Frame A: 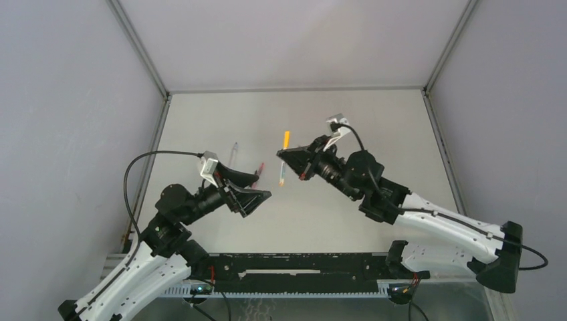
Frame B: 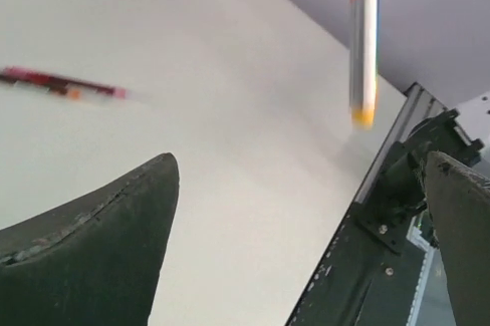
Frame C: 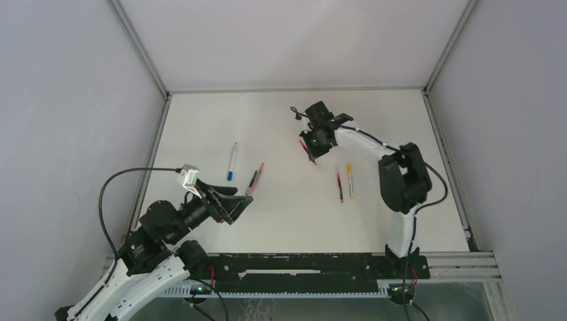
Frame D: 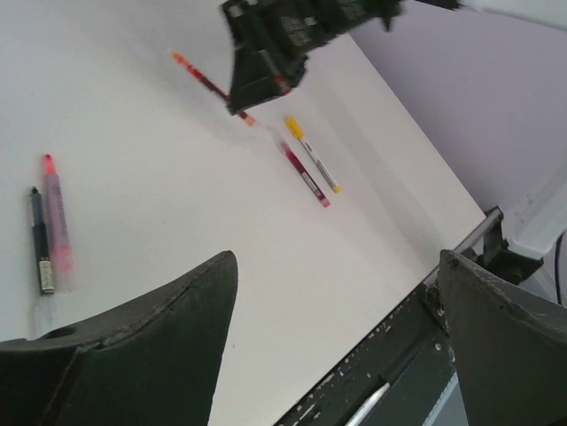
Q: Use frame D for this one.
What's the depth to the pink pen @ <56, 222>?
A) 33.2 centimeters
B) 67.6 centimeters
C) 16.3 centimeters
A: A
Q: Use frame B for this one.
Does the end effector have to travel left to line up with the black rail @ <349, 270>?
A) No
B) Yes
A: A
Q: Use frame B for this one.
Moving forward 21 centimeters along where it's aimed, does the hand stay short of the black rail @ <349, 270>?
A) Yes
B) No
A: B
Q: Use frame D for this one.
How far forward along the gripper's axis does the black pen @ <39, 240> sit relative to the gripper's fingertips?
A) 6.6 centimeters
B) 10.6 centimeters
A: B
